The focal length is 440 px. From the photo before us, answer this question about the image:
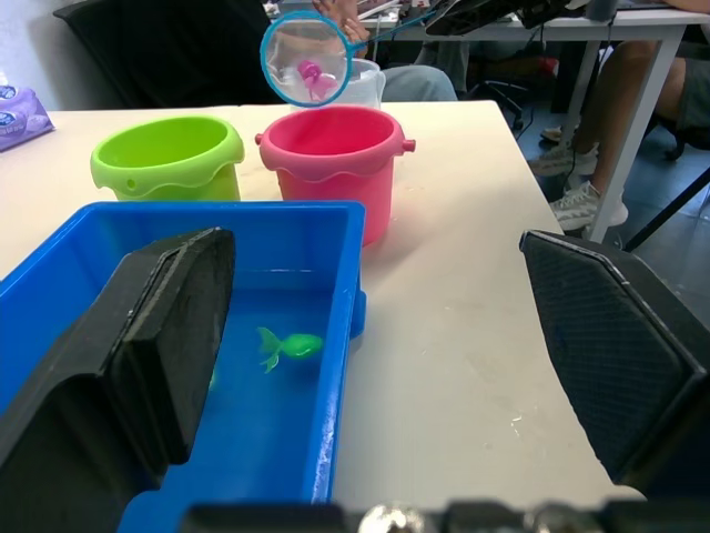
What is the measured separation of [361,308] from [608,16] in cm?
105.9

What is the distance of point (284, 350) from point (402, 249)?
0.149 metres

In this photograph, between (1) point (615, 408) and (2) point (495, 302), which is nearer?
(1) point (615, 408)

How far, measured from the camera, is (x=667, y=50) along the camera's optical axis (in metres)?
0.993

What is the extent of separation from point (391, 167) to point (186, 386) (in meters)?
0.294

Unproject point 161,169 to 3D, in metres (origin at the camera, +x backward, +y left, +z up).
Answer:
(-0.306, 0.135, 0.067)

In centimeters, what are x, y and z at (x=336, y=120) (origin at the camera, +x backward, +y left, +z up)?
(-39.6, 1.5, 13.1)

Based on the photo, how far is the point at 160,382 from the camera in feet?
0.199

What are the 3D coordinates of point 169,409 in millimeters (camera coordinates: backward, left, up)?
(-63, 27, -21)

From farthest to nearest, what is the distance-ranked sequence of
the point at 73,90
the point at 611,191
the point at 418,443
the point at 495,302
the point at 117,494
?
1. the point at 611,191
2. the point at 73,90
3. the point at 495,302
4. the point at 418,443
5. the point at 117,494

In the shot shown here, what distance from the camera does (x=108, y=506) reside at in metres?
0.060

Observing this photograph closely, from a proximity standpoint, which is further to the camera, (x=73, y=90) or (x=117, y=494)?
(x=73, y=90)

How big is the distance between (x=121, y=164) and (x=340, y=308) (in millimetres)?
252

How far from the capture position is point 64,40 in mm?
885

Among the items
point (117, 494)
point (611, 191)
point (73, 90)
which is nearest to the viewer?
point (117, 494)

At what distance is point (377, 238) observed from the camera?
0.384m

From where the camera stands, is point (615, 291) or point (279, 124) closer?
point (615, 291)

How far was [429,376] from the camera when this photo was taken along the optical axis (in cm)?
26.3

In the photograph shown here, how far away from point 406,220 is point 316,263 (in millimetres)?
137

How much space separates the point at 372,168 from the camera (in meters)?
0.318

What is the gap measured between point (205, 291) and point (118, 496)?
33 mm

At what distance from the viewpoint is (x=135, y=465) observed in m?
0.063

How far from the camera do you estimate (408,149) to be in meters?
0.339
